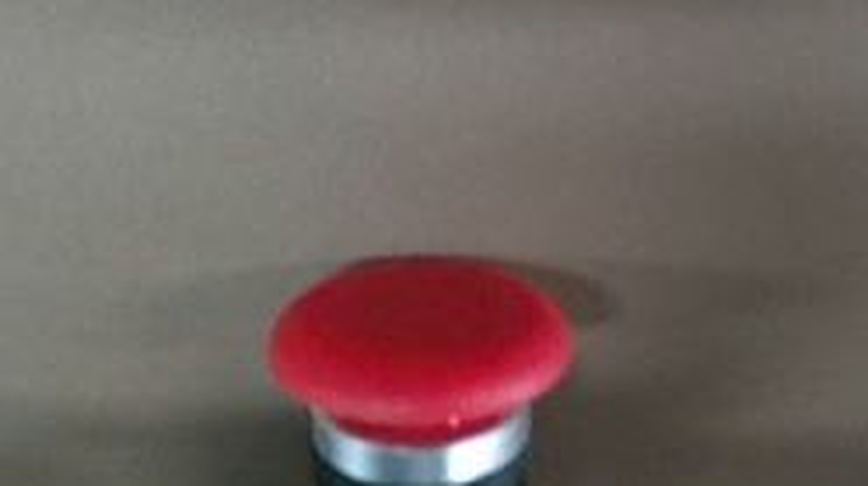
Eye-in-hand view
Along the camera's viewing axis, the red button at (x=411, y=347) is 7in out.
